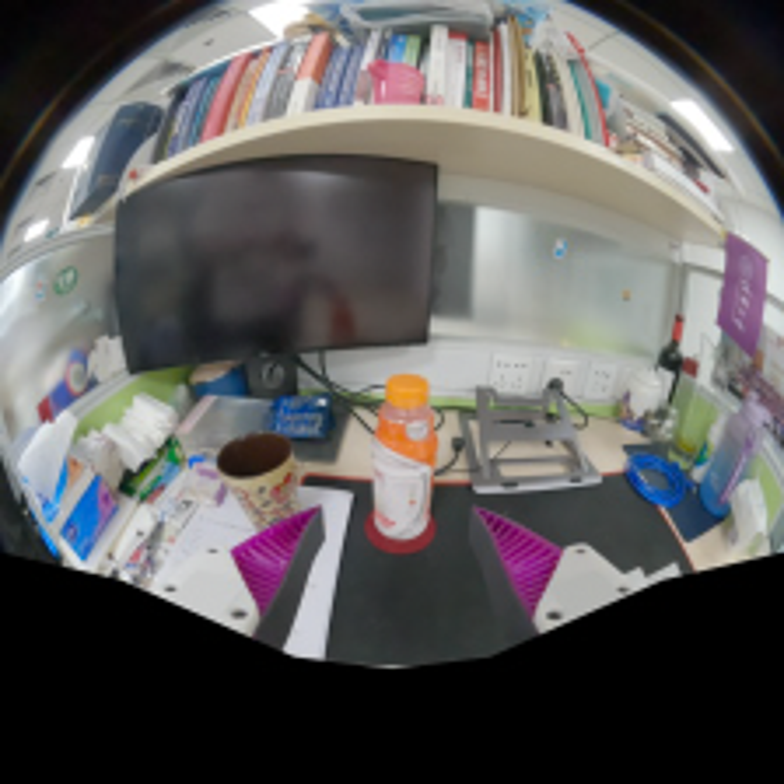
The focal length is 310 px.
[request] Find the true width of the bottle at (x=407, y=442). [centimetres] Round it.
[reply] 6 centimeters.
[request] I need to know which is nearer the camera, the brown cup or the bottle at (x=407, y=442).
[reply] The bottle.
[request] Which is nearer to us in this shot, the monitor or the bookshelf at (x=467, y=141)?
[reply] The bookshelf.
